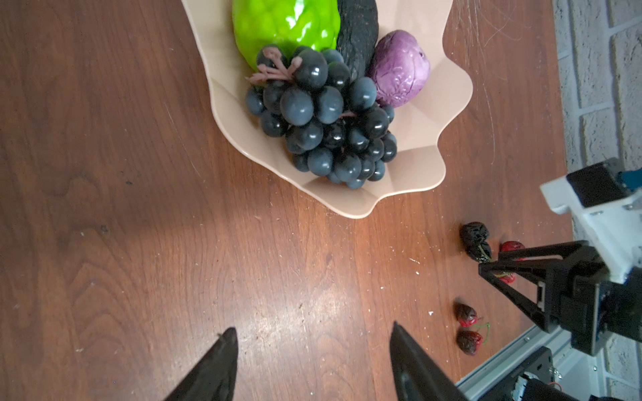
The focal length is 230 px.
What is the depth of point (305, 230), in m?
0.23
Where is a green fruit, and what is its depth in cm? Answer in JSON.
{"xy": [291, 24], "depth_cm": 13.8}
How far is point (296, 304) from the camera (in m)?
0.22
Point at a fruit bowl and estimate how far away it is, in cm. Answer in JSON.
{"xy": [415, 171], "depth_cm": 20.6}
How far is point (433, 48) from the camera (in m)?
0.25
